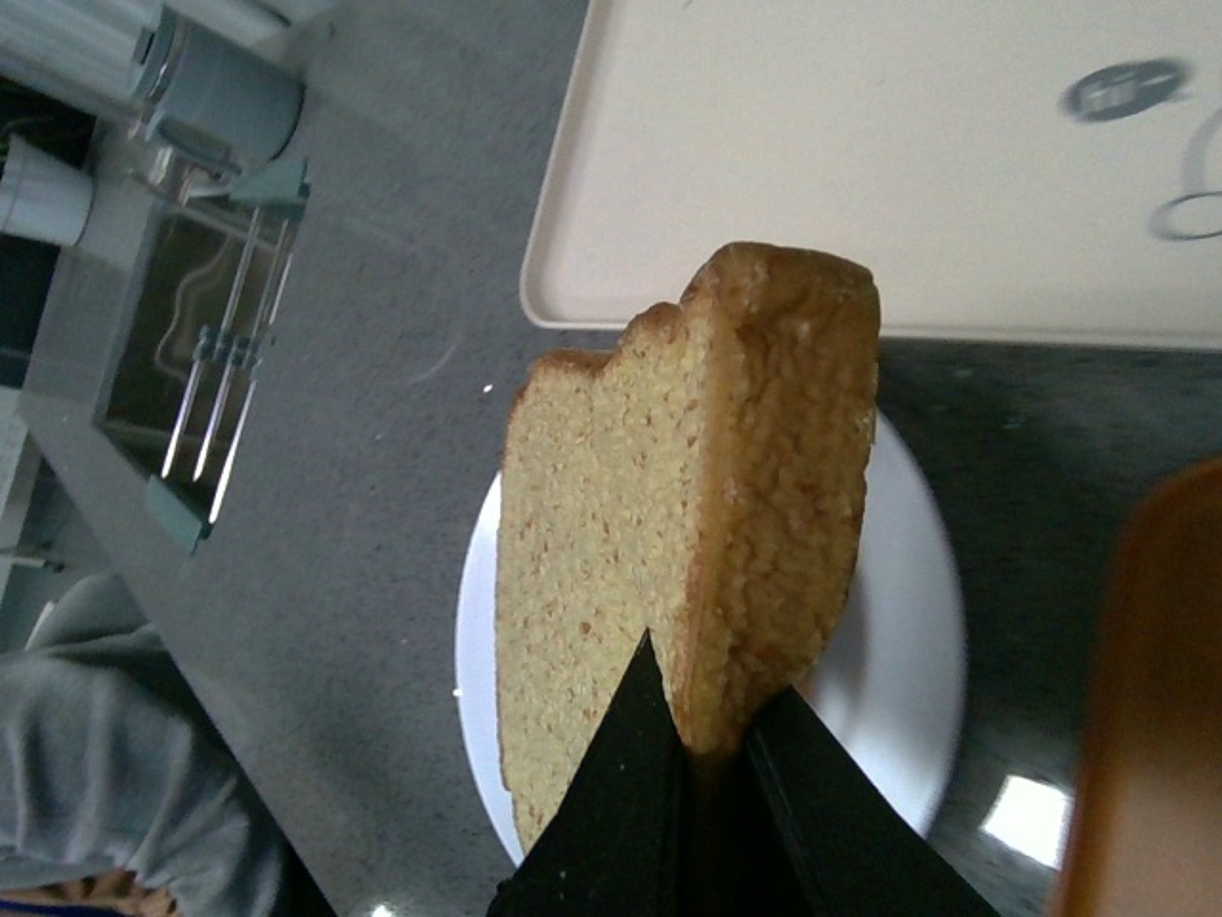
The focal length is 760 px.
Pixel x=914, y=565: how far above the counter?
1.1 inches
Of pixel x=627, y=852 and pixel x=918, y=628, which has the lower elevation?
pixel x=918, y=628
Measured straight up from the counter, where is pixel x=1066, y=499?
0.0 inches
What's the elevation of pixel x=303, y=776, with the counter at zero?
0.0 inches
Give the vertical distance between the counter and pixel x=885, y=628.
0.8 inches
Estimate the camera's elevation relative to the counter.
9.7 inches
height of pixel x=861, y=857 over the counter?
7.1 inches
